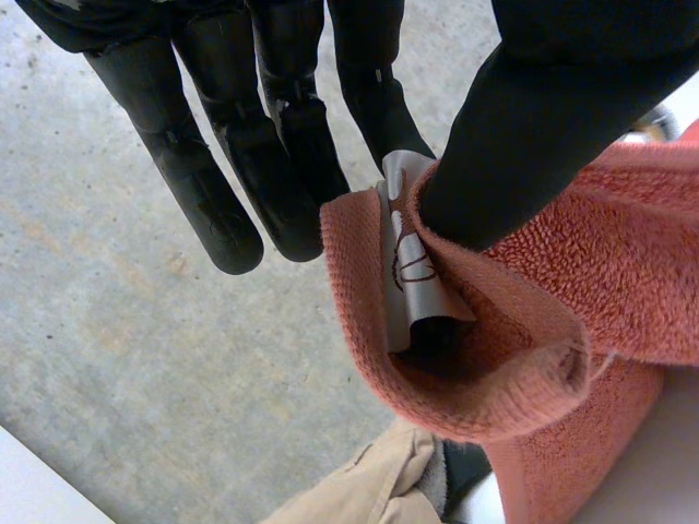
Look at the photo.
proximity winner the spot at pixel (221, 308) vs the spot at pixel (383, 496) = the spot at pixel (383, 496)
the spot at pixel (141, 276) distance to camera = 63cm
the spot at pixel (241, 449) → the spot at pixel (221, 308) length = 21cm
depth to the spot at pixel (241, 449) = 63cm
